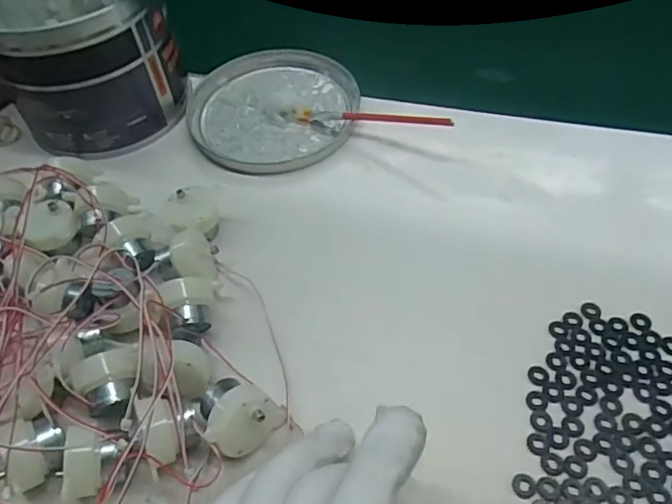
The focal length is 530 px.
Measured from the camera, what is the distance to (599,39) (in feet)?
3.040

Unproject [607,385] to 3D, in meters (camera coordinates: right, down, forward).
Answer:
(0.138, 0.068, 0.271)

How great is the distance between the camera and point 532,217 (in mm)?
340

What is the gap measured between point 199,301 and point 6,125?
0.853ft

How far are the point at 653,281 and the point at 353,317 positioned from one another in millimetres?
175

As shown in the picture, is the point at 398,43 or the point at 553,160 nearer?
the point at 553,160

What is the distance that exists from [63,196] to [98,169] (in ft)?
0.142

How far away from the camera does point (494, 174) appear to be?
36.2 centimetres

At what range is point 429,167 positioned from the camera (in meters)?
0.371

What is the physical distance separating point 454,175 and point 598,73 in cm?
75.0

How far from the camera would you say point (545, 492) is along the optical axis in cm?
24.3

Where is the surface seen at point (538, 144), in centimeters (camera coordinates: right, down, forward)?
(14.3, -7.6, 37.6)

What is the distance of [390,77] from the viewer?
1.009m

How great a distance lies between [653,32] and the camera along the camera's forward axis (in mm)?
881

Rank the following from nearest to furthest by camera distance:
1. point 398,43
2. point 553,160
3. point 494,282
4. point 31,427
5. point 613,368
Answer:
point 31,427
point 613,368
point 494,282
point 553,160
point 398,43

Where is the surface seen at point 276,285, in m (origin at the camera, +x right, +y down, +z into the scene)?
(-0.035, 0.020, 0.314)

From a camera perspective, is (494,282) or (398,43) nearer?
(494,282)

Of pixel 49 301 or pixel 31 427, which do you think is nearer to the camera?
pixel 31 427

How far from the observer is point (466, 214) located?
0.346 metres

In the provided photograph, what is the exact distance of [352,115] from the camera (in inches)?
15.32

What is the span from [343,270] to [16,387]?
0.180 metres

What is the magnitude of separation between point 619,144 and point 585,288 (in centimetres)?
13.4

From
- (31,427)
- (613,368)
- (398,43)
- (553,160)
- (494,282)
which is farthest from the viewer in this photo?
(398,43)
